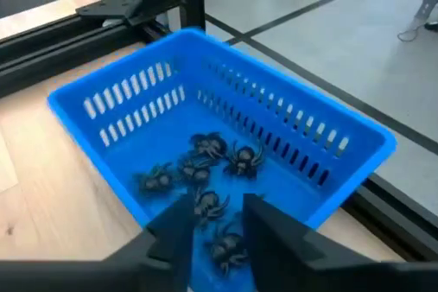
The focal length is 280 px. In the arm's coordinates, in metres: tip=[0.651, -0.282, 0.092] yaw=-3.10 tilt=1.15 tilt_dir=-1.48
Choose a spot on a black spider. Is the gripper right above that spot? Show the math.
Black spider: at (207, 206)
Spot straight below the gripper: (221, 267)
Error right in the picture ≈ -0.006 m
Error up in the picture ≈ 0.035 m
Picture right, in the arm's axes = (cos(yaw), sin(yaw)) = (cos(-3.10), sin(-3.10)) = (-0.999, -0.042)
Picture up, in the arm's axes = (-sin(yaw), cos(yaw)) = (0.042, -0.999)
Move = error right · picture right + error up · picture up = -0.006 · (-0.999, -0.042) + 0.035 · (0.042, -0.999) = (0.007, -0.035) m
Goal = tip + move = (0.651, -0.282) + (0.007, -0.035) = (0.658, -0.317) m
Length of the move = √(0.007² + (-0.035)²) = 0.036 m
Lined up (within 0.02 m)? 0.036 ≥ 0.02, so no
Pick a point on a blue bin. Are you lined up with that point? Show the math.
Blue bin: at (223, 164)
Spot straight below the gripper: (221, 267)
Error right in the picture ≈ 0.007 m
Error up in the picture ≈ 0.069 m
Picture right, in the arm's axes = (cos(yaw), sin(yaw)) = (cos(-3.10), sin(-3.10)) = (-0.999, -0.042)
Picture up, in the arm's axes = (-sin(yaw), cos(yaw)) = (0.042, -0.999)
Move = error right · picture right + error up · picture up = 0.007 · (-0.999, -0.042) + 0.069 · (0.042, -0.999) = (-0.004, -0.069) m
Goal = tip + move = (0.651, -0.282) + (-0.004, -0.069) = (0.647, -0.351) m
Length of the move = √((-0.004)² + (-0.069)²) = 0.069 m
Lined up (within 0.02 m)? 0.069 ≥ 0.02, so no
